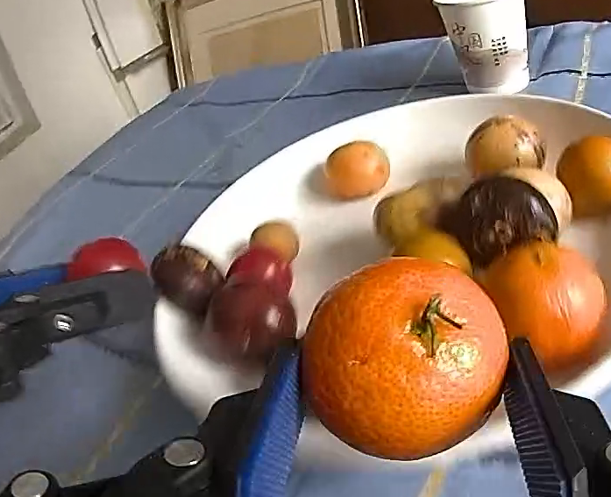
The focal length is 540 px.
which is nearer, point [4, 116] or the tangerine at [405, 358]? Of the two, point [4, 116] and the tangerine at [405, 358], the one nearest the camera is the tangerine at [405, 358].
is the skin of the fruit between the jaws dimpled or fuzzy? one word Dimpled
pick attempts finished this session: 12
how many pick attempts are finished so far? 12 pick attempts are finished this session.
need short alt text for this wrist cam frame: Gripper holding an orange citrus fruit over a plate of fruit
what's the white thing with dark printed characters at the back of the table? a paper cup
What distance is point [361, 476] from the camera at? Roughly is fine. Judging by eye, point [361, 476] is 7 inches from the camera.
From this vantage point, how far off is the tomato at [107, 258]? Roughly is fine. In camera coordinates, the tomato at [107, 258] has a depth of 8 inches.
